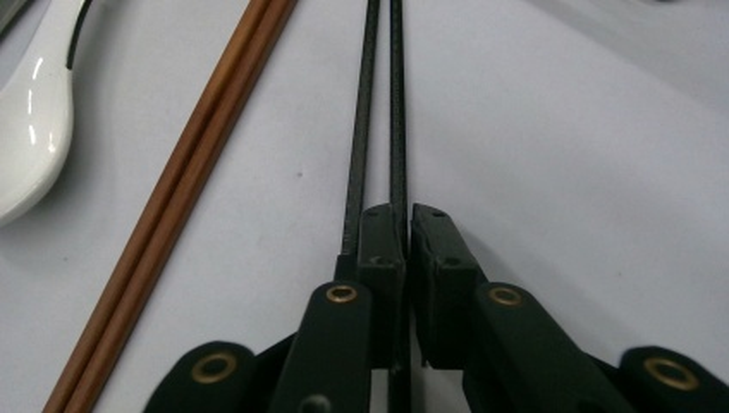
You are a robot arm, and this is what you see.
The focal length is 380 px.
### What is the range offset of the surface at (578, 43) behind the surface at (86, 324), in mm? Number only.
25

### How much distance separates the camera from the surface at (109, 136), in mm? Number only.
132

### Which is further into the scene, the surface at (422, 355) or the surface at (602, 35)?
surface at (602, 35)

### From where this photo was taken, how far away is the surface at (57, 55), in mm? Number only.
128

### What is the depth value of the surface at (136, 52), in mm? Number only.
143

